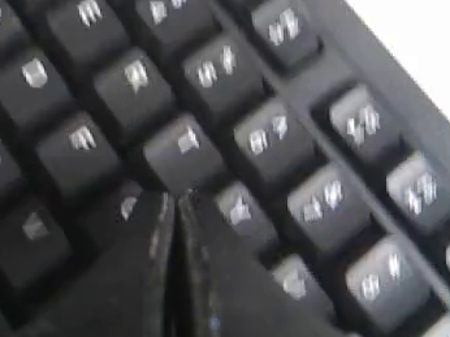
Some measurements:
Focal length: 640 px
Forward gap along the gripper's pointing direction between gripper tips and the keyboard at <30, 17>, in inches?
2.0 in.
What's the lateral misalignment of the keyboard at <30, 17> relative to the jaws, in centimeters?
Left 3.4 cm.
